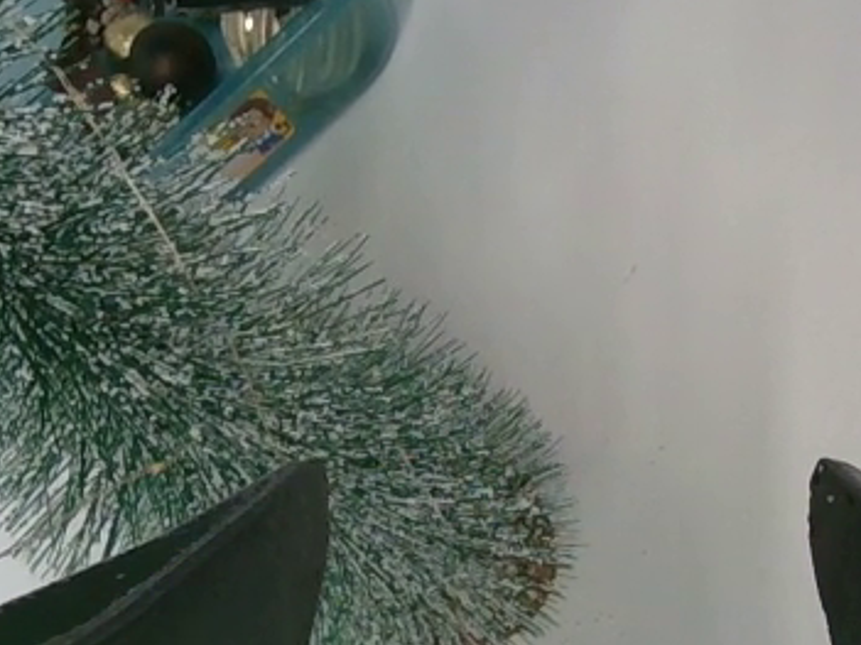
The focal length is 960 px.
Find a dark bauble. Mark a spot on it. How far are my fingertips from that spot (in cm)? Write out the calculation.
Where the fingertips would meet: pixel (564, 484), depth ≈ 14.9 cm
Dark bauble: pixel (172, 57), depth ≈ 53.7 cm
Ahead = object depth − fingertip depth = 53.7 − 14.9 = 38.8 cm
Right of the fingertips ≈ -22.4 cm
Down from the fingertips ≈ -19.6 cm
Straight-line distance = √(ahead² + right² + down²) = √(38.8² + (-22.4)² + (-19.6)²) = 48.9 cm
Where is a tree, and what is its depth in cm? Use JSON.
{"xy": [47, 320], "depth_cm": 19.9}
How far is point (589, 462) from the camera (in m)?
0.428
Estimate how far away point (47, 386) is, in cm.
20.9
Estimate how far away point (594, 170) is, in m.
0.478
